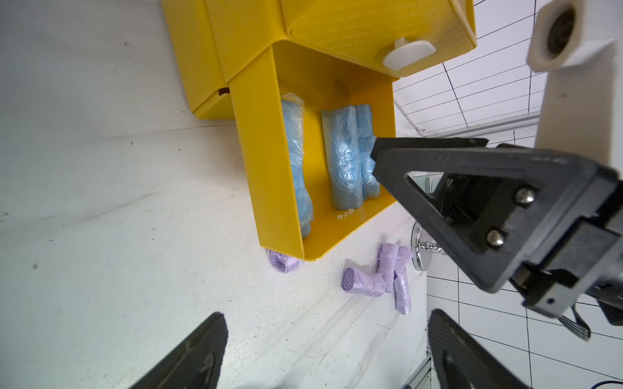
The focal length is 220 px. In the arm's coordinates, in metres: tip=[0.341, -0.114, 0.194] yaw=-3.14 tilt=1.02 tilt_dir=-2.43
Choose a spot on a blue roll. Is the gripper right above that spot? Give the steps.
Blue roll: pixel (340, 133)
Spot straight below the gripper: (176, 267)
Gap right in the picture ≈ 0.115 m
Gap up in the picture ≈ 0.131 m
Picture right, in the arm's axes = (cos(yaw), sin(yaw)) = (cos(-3.14), sin(-3.14)) = (-1.000, -0.002)
Picture up, in the arm's axes = (-sin(yaw), cos(yaw)) = (0.002, -1.000)
Move = gap right * picture right + gap up * picture up = 0.115 * (-1.000, -0.002) + 0.131 * (0.002, -1.000) = (-0.115, -0.131) m
Target = tip + move = (0.341, -0.114) + (-0.115, -0.131) = (0.226, -0.245) m
Length of the move = sqrt((-0.115)^2 + (-0.131)^2) = 0.174 m
Lined up (within 0.02 m)? 0.174 >= 0.02, so no
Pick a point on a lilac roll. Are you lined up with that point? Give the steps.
Lilac roll: pixel (358, 282)
Spot straight below the gripper: (176, 267)
Gap right in the picture ≈ 0.267 m
Gap up in the picture ≈ -0.058 m
Picture right, in the arm's axes = (cos(yaw), sin(yaw)) = (cos(-3.14), sin(-3.14)) = (-1.000, -0.002)
Picture up, in the arm's axes = (-sin(yaw), cos(yaw)) = (0.002, -1.000)
Move = gap right * picture right + gap up * picture up = 0.267 * (-1.000, -0.002) + (-0.058) * (0.002, -1.000) = (-0.267, 0.057) m
Target = tip + move = (0.341, -0.114) + (-0.267, 0.057) = (0.074, -0.057) m
Length of the move = sqrt((-0.267)^2 + 0.057^2) = 0.273 m
Lined up (within 0.02 m)? 0.273 >= 0.02, so no
